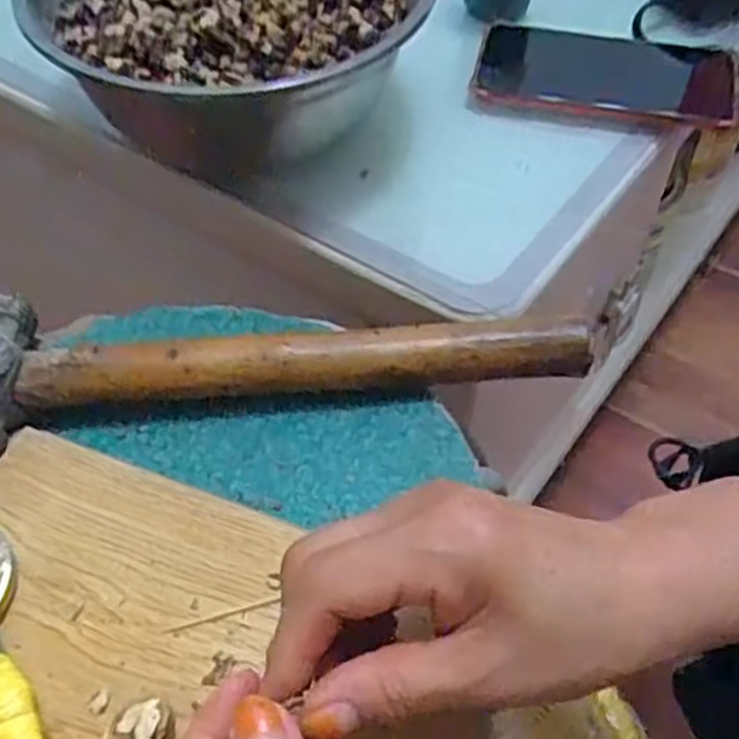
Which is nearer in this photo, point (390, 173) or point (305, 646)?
point (305, 646)

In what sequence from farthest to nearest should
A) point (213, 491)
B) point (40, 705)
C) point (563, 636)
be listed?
point (213, 491)
point (40, 705)
point (563, 636)

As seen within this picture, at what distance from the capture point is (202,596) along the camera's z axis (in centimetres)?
31.1

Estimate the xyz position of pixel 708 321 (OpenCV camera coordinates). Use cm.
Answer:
(41.3, -5.1, 100.7)

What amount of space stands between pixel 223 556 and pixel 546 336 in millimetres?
182

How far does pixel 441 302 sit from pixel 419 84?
0.632ft

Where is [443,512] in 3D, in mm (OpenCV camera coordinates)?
(21, 41, 224)

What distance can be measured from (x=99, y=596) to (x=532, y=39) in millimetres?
459

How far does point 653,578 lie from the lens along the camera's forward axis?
236 mm

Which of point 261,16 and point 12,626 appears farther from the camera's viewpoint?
point 261,16

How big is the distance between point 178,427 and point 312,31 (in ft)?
0.73

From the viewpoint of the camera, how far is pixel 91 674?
290 millimetres

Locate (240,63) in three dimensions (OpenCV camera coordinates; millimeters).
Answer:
(-66, -152, 452)

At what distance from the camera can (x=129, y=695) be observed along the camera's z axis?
0.934 feet

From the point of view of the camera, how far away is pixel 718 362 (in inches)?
38.74

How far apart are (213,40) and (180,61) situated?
20 mm

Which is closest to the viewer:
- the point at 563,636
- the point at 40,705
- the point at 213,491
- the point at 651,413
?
the point at 563,636

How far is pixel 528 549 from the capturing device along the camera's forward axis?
0.23 meters

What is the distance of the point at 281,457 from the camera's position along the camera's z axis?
0.38 meters

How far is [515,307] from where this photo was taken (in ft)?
1.41

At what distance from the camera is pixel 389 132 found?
1.699 ft

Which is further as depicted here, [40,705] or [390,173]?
[390,173]

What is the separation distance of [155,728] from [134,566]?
7.5 centimetres
